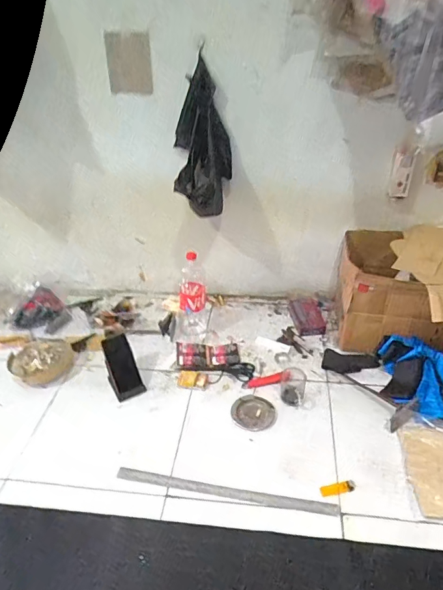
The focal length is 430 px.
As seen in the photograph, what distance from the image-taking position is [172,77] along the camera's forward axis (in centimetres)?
118.8

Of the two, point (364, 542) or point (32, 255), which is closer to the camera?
point (364, 542)

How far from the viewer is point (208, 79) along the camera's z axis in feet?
3.792

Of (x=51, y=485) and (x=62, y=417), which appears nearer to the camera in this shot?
(x=51, y=485)

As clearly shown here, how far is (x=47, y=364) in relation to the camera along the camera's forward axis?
1.303 meters

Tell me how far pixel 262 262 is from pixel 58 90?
0.814 meters

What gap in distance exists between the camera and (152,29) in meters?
1.115

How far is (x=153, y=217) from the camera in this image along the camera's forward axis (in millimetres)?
1451

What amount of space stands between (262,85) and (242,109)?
12.6cm

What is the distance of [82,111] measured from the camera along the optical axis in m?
1.249

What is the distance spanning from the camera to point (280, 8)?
1.009m

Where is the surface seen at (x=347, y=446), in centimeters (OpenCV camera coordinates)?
(32.2, 38.7, 110.5)

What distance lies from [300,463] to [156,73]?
3.590ft

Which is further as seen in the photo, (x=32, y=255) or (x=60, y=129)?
(x=32, y=255)

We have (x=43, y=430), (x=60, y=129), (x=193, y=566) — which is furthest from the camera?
(x=60, y=129)

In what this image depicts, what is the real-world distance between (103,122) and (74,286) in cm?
68.4

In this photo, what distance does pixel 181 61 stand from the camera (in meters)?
1.155

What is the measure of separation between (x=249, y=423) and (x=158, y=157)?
0.835 metres

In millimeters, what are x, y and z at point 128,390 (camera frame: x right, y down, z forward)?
(-265, 272, 1232)

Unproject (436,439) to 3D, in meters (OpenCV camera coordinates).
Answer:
(0.542, 0.364, 1.090)

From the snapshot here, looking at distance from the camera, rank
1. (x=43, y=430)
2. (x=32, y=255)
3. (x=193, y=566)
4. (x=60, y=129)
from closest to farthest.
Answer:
(x=193, y=566) < (x=43, y=430) < (x=60, y=129) < (x=32, y=255)

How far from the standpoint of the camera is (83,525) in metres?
0.968

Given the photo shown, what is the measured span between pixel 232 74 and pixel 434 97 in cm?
55.8
